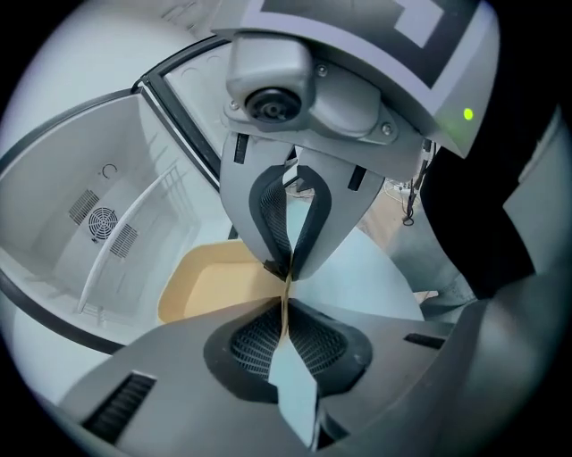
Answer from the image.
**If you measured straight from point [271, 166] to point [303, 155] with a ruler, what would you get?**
21 mm

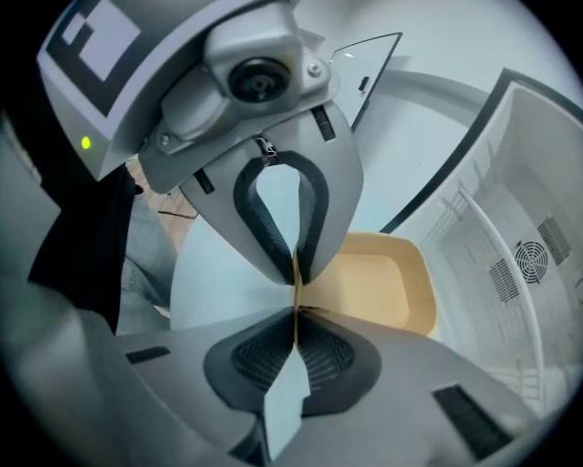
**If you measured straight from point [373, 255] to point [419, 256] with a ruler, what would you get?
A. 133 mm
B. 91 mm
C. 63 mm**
C. 63 mm

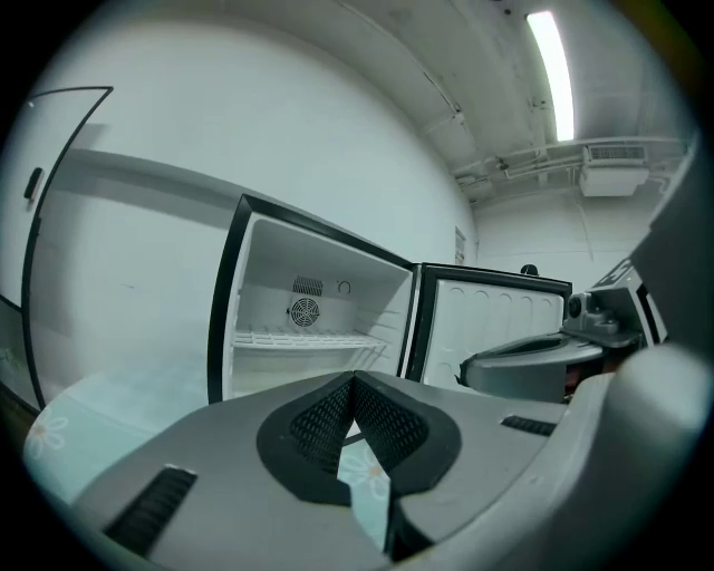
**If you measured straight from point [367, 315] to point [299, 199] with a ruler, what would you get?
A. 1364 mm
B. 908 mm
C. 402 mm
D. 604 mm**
D. 604 mm

